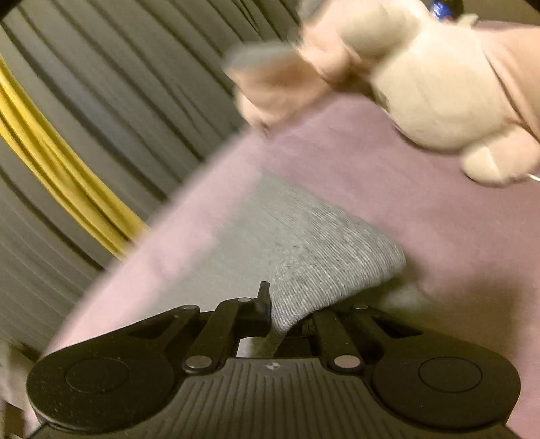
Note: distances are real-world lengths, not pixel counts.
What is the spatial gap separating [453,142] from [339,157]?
148 mm

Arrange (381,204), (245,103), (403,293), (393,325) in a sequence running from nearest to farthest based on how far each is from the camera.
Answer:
(393,325), (403,293), (381,204), (245,103)

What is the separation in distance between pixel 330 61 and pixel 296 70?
0.217ft

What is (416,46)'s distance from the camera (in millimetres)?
168

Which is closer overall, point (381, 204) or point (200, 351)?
point (200, 351)

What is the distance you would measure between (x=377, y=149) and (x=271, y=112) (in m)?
0.214

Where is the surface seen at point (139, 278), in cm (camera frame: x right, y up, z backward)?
(-23.6, -8.4, -38.2)

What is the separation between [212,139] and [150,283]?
87.6 cm

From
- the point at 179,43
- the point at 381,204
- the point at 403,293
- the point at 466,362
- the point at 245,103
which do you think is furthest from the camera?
the point at 179,43

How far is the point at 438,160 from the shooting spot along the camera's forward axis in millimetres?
222

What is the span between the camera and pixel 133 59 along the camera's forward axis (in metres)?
0.745

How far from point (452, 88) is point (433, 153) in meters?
0.083

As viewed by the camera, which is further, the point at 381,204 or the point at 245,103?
the point at 245,103

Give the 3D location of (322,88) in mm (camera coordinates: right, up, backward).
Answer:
(85, 258, -402)

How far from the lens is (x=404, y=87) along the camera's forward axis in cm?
19.8

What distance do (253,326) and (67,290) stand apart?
151.9 cm

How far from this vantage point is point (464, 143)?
0.187m

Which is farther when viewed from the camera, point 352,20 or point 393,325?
point 352,20

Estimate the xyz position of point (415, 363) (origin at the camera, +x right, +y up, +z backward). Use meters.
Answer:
(0.036, -0.035, -0.051)

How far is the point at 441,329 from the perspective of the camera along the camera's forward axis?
0.457ft

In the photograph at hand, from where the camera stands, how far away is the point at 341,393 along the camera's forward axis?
0.046 metres

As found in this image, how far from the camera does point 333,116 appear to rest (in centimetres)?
37.5

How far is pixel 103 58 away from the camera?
67.7 cm
